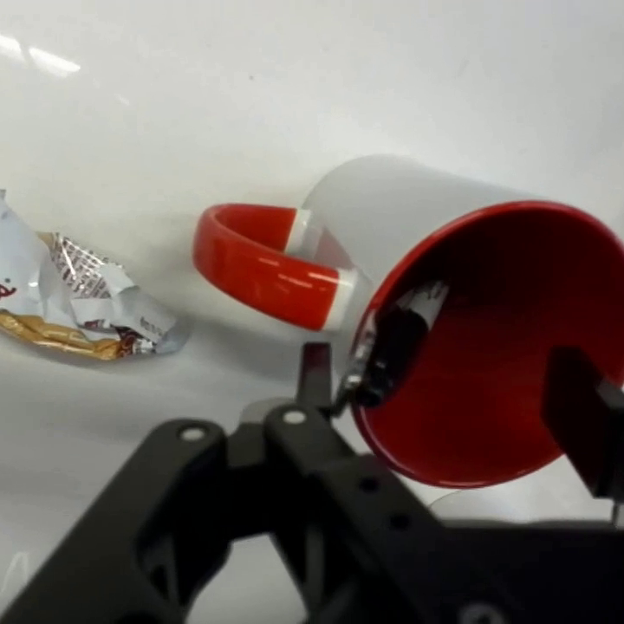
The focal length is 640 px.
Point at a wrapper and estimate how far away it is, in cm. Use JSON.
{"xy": [22, 278], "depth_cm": 20.7}
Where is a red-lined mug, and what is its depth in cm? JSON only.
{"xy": [399, 224], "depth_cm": 17.6}
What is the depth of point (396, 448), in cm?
18.1
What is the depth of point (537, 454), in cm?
19.6
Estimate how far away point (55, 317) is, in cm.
22.3
